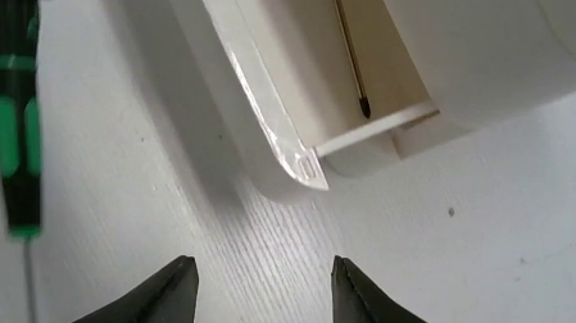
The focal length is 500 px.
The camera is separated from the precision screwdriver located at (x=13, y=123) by 142 mm.
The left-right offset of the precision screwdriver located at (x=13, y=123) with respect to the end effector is 71 mm left.
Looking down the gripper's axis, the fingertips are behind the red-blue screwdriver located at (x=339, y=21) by 186 mm.
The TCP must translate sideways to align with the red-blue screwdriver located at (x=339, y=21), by 36 mm right.
